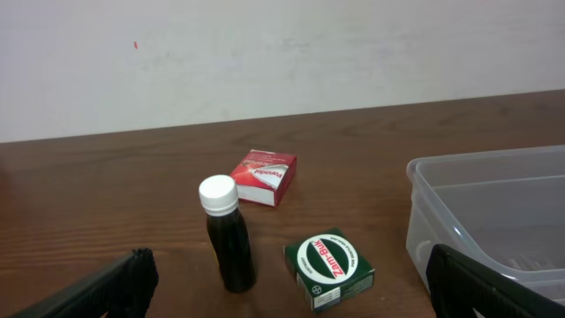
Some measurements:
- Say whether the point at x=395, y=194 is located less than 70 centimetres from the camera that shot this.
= Yes
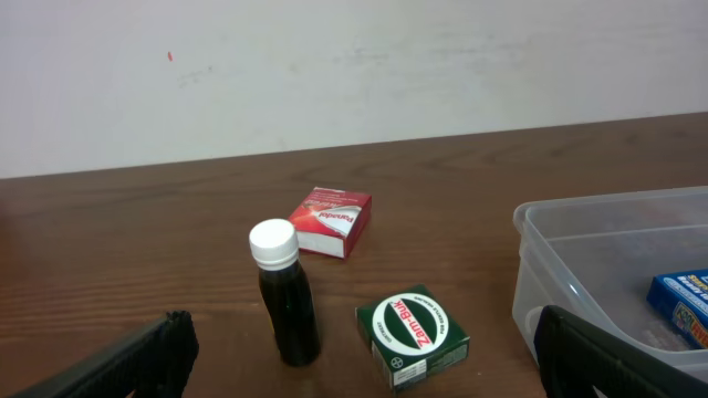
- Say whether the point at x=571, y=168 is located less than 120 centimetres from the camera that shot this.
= Yes
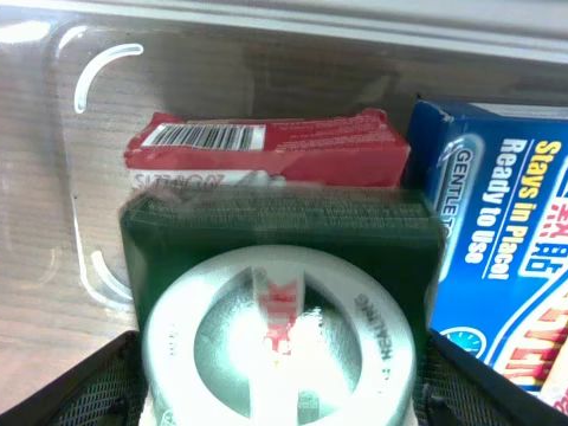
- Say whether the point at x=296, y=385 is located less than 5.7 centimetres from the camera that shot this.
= No
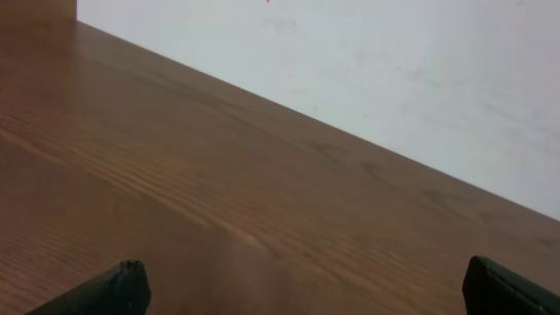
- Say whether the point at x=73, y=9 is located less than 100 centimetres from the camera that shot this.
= Yes
